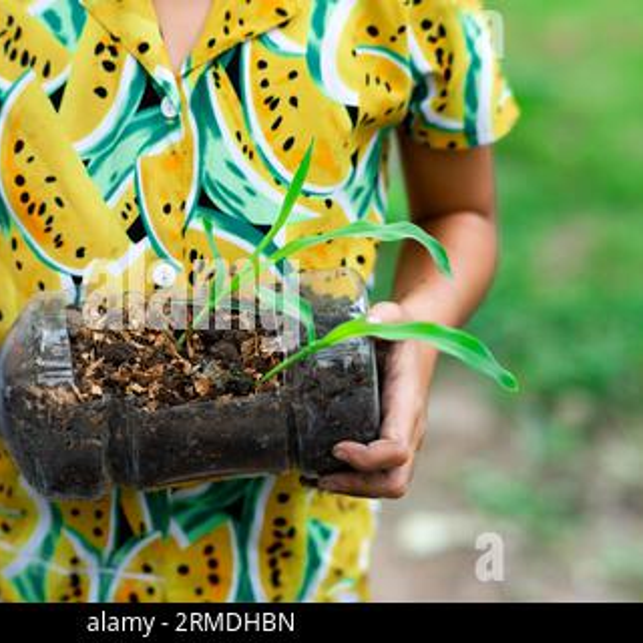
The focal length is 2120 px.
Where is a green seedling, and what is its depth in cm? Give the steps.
Pixel: (356, 324)
Edge pixels: (252, 256), (517, 384)
Apparent size = √((517 - 252)² + (384 - 256)²) = 294 px
Real size ≈ 16.8 cm
Depth = focal length · real size / apparent size = 2120 · 16.8 / 294 = 121.1 cm
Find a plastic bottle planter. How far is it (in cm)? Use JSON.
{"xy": [167, 433], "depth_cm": 121.9}
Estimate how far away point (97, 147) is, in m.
1.331
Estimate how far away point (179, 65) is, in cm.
132.0
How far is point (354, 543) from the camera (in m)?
1.489
